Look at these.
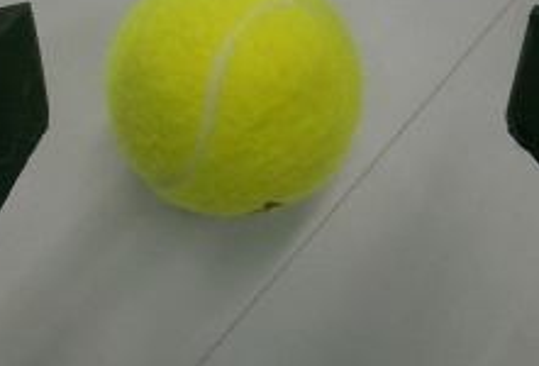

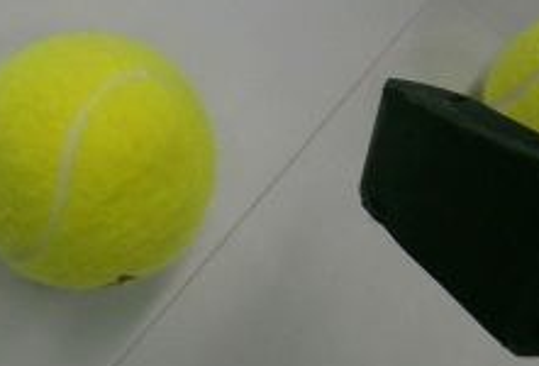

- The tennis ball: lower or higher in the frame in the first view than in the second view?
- Higher.
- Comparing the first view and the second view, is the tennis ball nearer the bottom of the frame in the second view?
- Yes.
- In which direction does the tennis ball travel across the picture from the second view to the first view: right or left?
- Right.
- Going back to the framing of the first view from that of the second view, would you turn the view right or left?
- Left.
